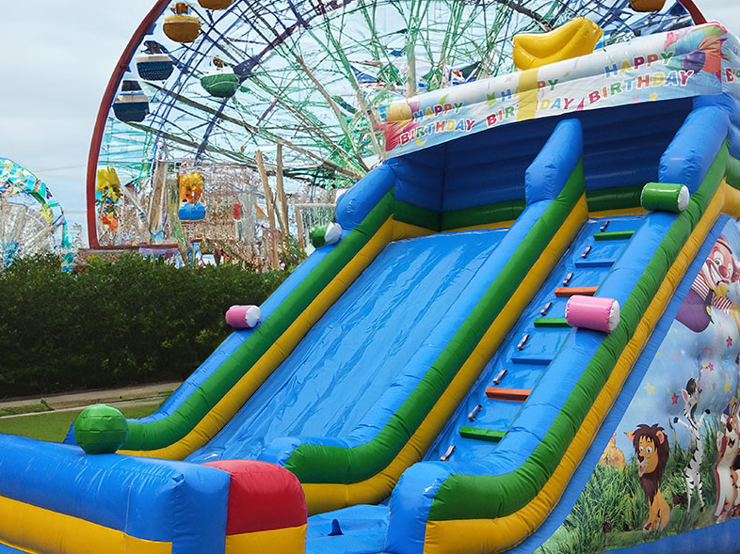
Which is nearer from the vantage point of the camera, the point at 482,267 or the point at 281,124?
the point at 482,267

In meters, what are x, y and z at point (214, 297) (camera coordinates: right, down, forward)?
(-1.77, 0.24, 11.02)

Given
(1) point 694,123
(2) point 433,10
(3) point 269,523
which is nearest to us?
(3) point 269,523

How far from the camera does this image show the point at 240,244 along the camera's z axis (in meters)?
17.7

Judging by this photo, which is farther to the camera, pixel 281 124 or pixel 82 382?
pixel 281 124

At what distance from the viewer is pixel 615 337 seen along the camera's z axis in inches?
155

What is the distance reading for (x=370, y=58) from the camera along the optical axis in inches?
781

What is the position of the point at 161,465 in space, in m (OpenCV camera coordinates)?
(-0.61, 0.55, 2.79)

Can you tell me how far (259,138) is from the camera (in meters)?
23.2

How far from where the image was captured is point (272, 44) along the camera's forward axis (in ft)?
66.5

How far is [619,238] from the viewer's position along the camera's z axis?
509 centimetres

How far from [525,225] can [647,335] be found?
40.1 inches

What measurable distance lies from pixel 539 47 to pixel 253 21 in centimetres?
1489

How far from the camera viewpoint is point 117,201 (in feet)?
71.5

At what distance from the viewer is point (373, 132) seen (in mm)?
19138

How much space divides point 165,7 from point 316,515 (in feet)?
57.1

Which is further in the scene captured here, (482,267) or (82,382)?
(82,382)

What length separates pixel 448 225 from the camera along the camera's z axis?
6388 mm

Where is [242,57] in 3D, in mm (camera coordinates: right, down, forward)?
(-2666, -4576, 20364)

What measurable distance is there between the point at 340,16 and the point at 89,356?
38.0 ft

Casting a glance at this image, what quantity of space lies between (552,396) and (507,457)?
33 cm

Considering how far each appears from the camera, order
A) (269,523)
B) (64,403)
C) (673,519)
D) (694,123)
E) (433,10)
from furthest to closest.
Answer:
(433,10) → (64,403) → (694,123) → (673,519) → (269,523)

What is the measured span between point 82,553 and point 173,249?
13.7 meters
